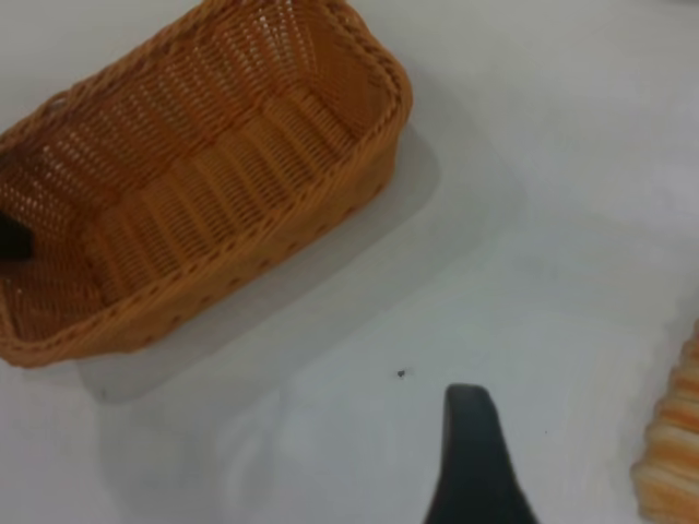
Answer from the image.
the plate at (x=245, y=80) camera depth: Not visible.
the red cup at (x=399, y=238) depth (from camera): Not found.
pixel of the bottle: Can't see any bottle.
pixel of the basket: (x=209, y=186)
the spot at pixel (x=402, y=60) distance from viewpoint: 0.514 m.
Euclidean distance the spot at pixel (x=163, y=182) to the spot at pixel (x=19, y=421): 0.197 m.
